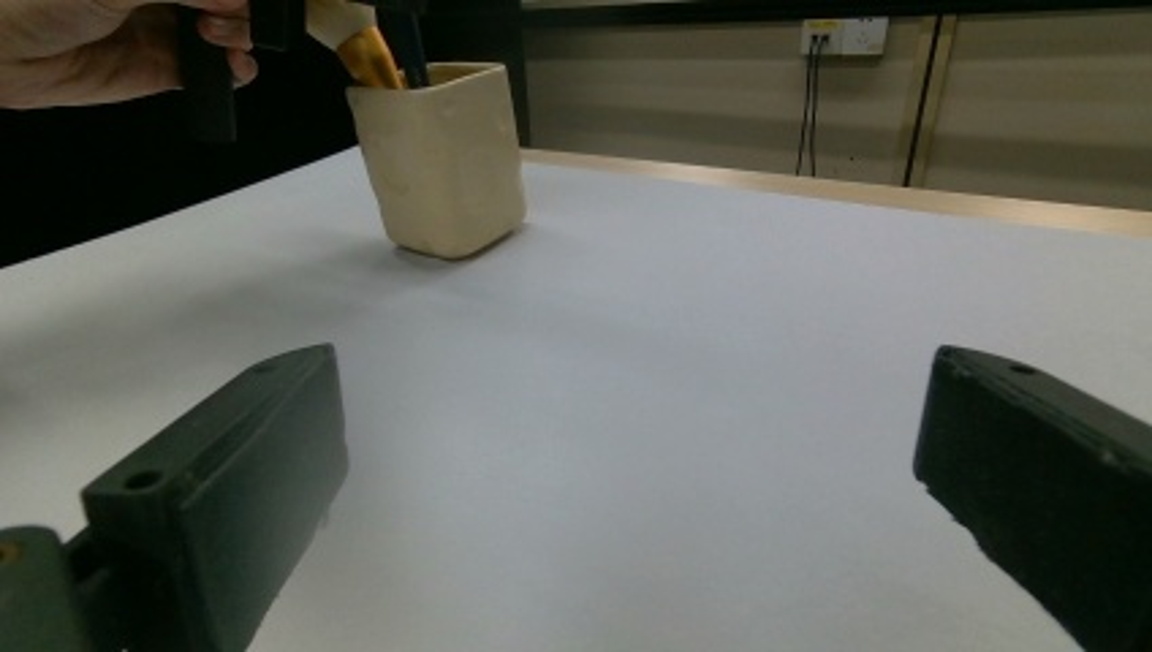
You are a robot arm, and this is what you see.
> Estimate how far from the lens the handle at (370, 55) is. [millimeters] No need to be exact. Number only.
349
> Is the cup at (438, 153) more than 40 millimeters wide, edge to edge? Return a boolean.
True
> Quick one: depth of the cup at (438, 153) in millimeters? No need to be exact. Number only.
344
